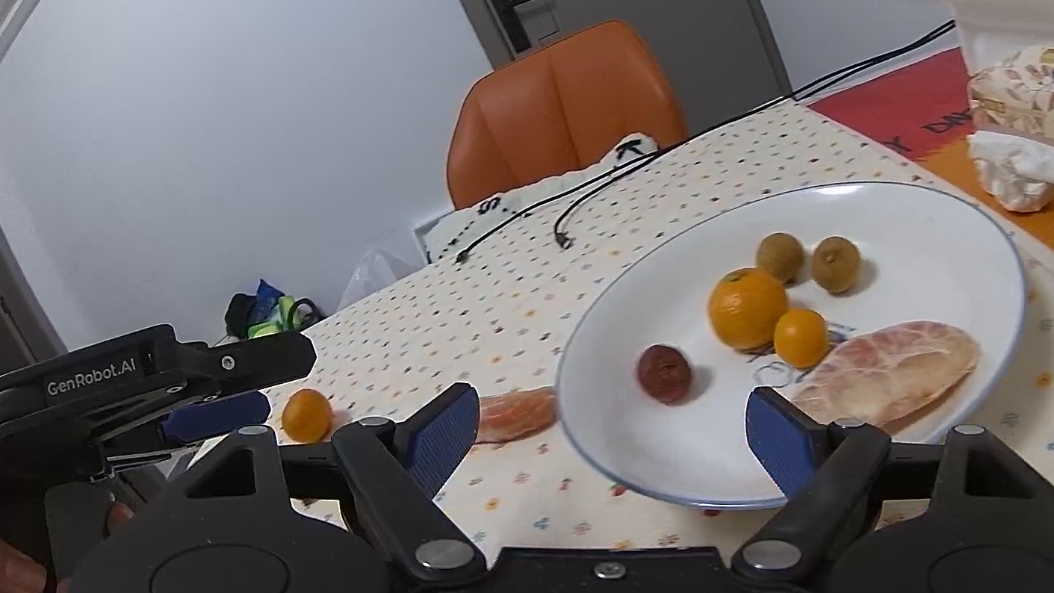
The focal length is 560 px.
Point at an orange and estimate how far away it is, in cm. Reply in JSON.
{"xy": [749, 301], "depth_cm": 24.8}
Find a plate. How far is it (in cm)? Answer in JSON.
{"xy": [936, 257], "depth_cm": 23.1}
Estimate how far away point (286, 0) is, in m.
1.508
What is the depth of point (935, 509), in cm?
6.0
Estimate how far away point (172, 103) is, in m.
1.559
